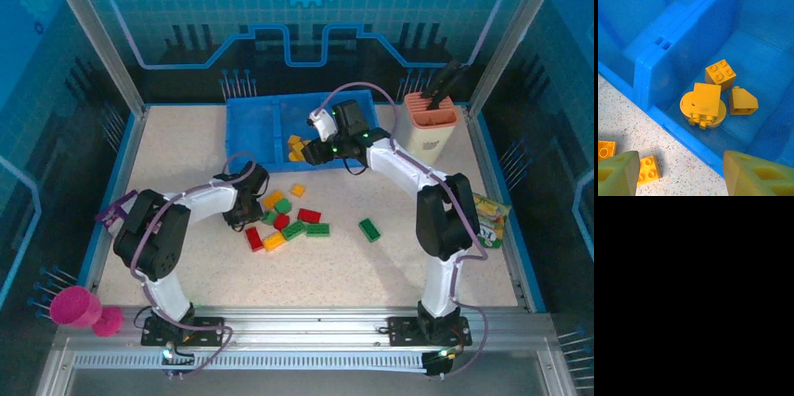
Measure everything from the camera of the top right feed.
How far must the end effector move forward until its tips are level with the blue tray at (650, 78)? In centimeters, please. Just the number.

9.0

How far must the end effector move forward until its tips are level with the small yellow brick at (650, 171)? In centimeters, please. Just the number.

7.7

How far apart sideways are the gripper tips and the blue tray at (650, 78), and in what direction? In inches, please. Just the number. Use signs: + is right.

-1.2

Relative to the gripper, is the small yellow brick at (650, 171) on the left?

yep

